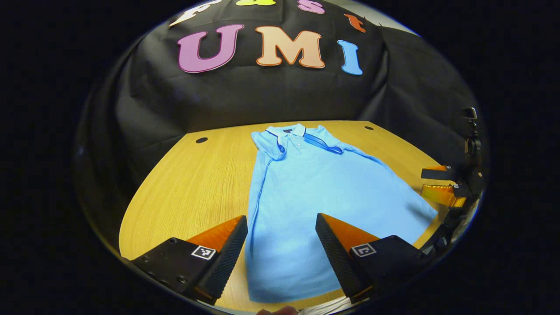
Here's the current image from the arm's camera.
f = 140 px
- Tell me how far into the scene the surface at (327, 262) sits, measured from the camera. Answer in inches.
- 5.7 inches.
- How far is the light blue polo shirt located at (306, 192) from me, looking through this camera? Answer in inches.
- 10.6 inches.
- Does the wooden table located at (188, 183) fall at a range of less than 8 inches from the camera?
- No.
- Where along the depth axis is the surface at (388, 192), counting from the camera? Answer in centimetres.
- 24.4 centimetres.
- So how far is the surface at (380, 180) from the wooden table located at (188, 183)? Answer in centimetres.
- 48.1 centimetres.
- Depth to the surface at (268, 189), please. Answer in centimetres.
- 28.1 centimetres.
